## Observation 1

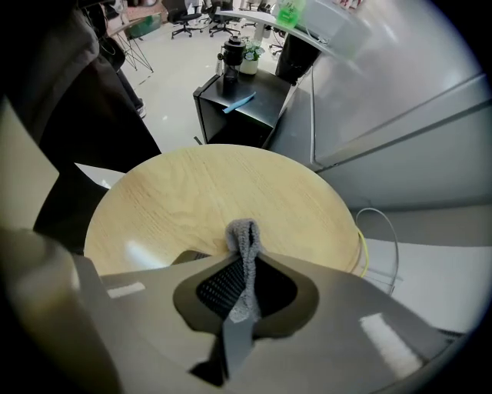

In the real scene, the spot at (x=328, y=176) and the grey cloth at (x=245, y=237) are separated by 25.6 cm, point to point.
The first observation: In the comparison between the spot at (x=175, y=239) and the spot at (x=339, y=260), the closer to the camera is the spot at (x=175, y=239).
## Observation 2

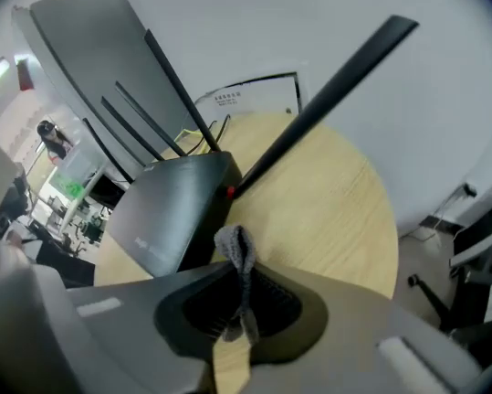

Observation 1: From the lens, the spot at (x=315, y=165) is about 23.0 cm away.
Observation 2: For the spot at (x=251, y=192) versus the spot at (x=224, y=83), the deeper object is the spot at (x=224, y=83).
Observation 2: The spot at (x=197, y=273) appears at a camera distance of 8.1 cm.
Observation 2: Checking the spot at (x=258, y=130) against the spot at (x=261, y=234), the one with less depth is the spot at (x=261, y=234).
